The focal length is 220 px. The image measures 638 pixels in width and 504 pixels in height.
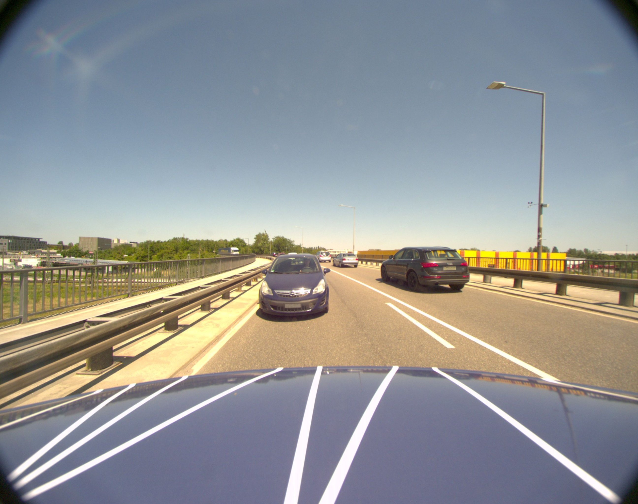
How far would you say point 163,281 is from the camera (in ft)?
26.0

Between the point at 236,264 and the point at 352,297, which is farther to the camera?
the point at 236,264

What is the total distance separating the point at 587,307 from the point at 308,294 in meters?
7.21

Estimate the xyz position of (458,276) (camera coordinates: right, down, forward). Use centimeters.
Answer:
(424, 68, 688)

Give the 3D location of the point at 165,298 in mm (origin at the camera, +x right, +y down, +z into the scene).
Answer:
(-4983, 1403, 7191)

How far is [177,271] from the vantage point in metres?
8.79

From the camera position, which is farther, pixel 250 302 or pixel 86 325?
pixel 250 302

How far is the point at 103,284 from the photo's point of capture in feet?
18.4

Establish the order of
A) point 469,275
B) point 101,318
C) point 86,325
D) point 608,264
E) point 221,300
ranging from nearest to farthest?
point 86,325 < point 101,318 < point 221,300 < point 469,275 < point 608,264

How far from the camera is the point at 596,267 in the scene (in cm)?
783

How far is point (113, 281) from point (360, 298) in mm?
7139

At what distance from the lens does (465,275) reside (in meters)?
7.01

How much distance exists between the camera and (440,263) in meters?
7.03

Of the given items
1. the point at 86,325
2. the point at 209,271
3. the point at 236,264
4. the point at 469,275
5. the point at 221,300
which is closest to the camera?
the point at 86,325

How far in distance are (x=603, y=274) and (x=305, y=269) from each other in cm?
1029

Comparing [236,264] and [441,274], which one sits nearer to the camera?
[441,274]

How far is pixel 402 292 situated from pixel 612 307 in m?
5.29

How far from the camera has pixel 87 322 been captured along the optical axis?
4.71 meters

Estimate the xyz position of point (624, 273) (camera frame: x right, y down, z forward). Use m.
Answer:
(9.66, 0.60, 7.11)

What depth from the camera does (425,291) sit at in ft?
24.0

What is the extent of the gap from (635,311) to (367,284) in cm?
764

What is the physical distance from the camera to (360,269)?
1953 centimetres

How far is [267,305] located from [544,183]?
1290cm
